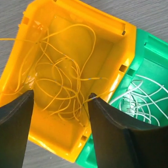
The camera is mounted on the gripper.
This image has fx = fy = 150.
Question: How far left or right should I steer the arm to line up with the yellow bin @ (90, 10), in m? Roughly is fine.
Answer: right: 0.04 metres

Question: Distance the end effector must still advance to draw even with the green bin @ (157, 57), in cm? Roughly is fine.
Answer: 7 centimetres

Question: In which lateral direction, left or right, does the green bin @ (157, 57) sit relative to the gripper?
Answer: right

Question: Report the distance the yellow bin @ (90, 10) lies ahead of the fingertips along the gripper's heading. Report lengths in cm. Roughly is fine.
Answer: 10 centimetres

